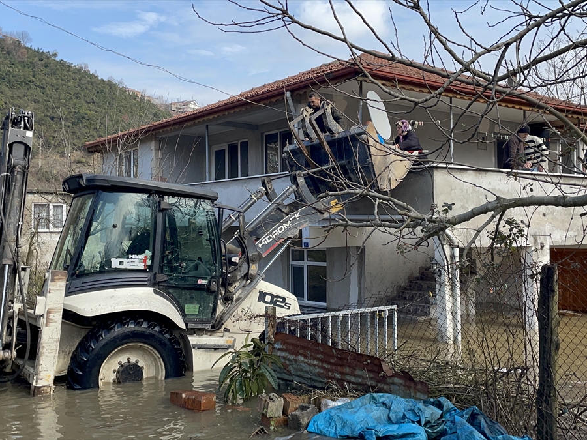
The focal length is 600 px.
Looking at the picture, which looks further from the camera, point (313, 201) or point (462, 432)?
point (313, 201)

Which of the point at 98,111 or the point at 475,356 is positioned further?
the point at 98,111

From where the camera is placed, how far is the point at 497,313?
21.4 feet

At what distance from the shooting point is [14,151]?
24.0 ft

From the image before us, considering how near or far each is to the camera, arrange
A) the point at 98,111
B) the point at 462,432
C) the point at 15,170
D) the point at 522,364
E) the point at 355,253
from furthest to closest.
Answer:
1. the point at 98,111
2. the point at 355,253
3. the point at 15,170
4. the point at 522,364
5. the point at 462,432

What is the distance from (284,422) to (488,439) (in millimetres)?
2101

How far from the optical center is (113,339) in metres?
7.35

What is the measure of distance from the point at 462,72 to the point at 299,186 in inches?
248

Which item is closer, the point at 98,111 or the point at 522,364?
the point at 522,364

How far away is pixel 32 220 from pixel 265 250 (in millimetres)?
15272

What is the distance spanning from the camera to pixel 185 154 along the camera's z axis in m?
22.0

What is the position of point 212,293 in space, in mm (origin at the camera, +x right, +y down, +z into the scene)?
(-1126, 1014, 8362)

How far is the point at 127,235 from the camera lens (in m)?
7.87

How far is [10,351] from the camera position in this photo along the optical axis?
6.86 m

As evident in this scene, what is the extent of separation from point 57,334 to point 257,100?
9.45 m

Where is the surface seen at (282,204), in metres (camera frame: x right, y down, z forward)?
(-0.18, -0.25, 9.68)

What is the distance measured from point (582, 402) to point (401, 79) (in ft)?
31.0

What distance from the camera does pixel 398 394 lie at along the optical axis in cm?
586

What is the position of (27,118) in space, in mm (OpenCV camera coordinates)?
(-3354, -1277, 7669)

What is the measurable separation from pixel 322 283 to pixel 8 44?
2145 inches

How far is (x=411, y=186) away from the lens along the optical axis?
480 inches

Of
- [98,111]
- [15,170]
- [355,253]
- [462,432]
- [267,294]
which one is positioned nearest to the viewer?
[462,432]

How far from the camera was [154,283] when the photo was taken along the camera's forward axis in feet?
26.0
